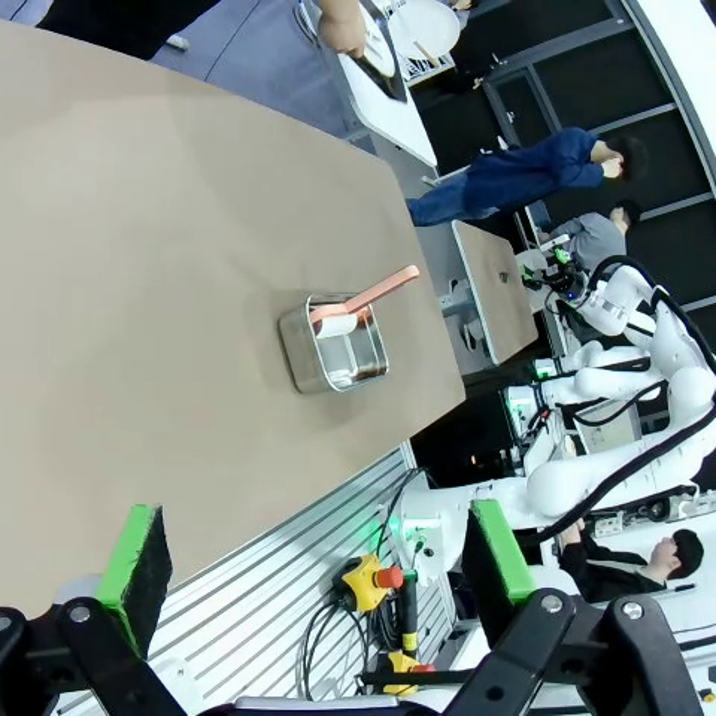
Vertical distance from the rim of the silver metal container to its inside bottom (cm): 4.8
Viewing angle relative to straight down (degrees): 62
